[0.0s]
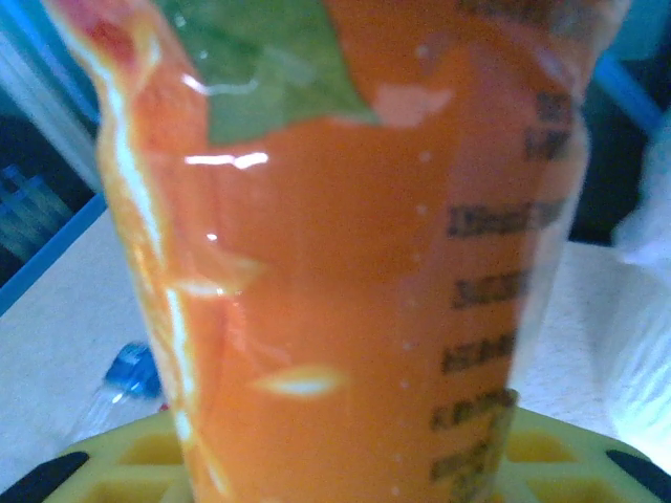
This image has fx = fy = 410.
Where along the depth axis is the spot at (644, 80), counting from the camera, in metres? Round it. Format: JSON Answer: {"result_m": 0.37}
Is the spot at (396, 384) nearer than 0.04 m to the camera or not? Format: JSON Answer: {"result": false}
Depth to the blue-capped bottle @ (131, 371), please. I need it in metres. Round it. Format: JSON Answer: {"result_m": 0.47}
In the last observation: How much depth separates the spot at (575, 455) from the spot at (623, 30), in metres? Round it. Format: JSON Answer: {"result_m": 0.29}
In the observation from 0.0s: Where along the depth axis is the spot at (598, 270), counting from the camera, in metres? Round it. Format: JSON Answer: {"result_m": 0.49}
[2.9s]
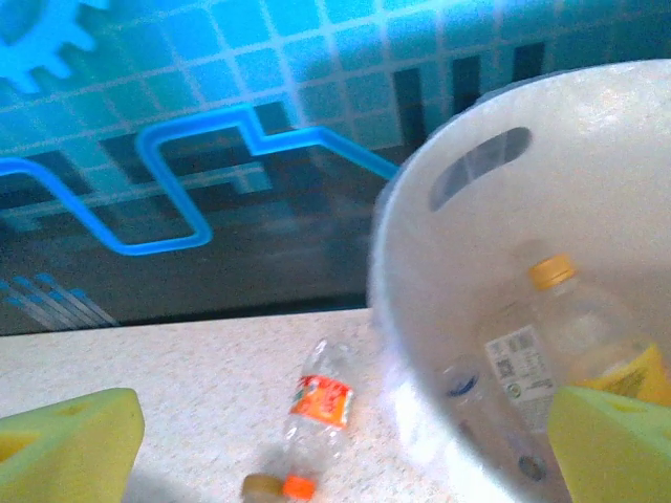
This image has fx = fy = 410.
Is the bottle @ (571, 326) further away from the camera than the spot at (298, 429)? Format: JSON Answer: {"result": false}
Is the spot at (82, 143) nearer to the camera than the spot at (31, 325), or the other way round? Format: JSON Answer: {"result": "spot at (82, 143)"}
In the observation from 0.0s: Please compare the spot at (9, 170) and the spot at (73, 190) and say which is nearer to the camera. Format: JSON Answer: {"result": "spot at (9, 170)"}
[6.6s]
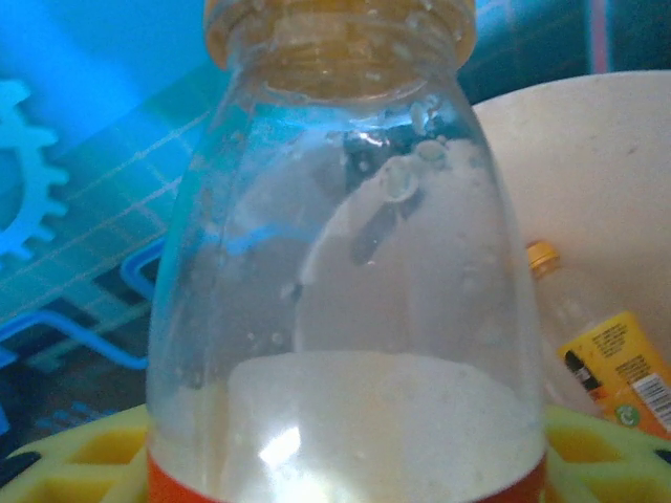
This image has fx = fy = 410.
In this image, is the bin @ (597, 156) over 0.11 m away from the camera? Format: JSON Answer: {"result": true}
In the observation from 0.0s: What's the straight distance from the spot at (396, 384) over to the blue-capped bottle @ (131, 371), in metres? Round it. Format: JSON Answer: {"result_m": 0.50}
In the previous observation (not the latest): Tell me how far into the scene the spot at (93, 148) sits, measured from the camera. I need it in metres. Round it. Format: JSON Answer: {"result_m": 0.37}
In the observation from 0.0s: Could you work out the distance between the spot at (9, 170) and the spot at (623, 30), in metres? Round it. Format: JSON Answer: {"result_m": 0.90}
